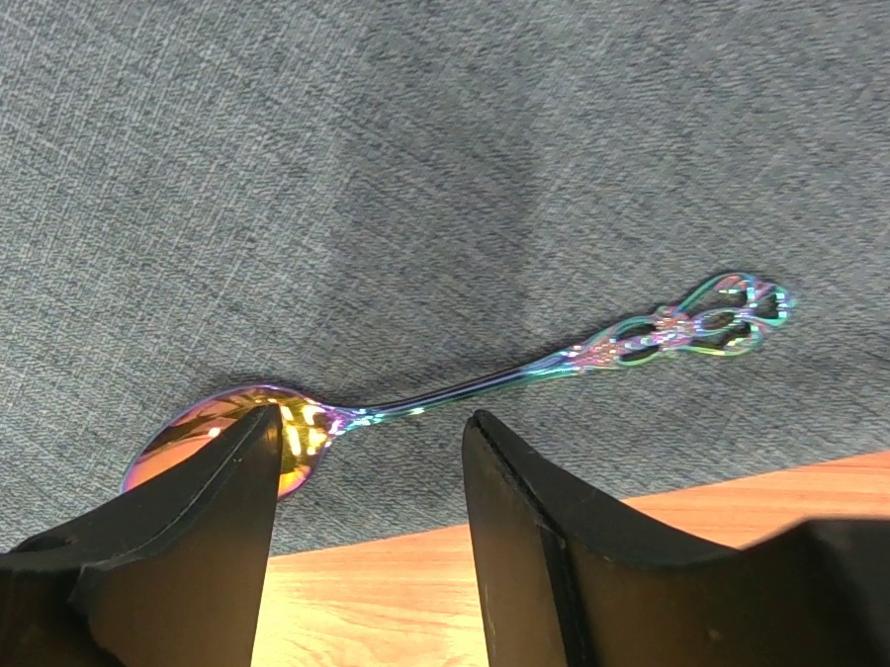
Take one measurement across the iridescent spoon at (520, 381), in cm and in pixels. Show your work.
True span ~ 17.1 cm
Opposite edges: (127, 473), (786, 320)
Span in the image = sqrt((786 - 127)**2 + (473 - 320)**2) = 677 px
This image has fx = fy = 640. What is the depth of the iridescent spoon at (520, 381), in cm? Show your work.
Depth = focal length * true span / span in the image = 640 * 17.1 / 677 = 16.2 cm
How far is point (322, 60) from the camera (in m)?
0.135
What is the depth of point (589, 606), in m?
0.061
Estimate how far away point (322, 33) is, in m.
0.133
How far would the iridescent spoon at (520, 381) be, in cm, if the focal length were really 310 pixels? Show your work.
Depth = focal length * true span / span in the image = 310 * 17.1 / 677 = 7.8 cm
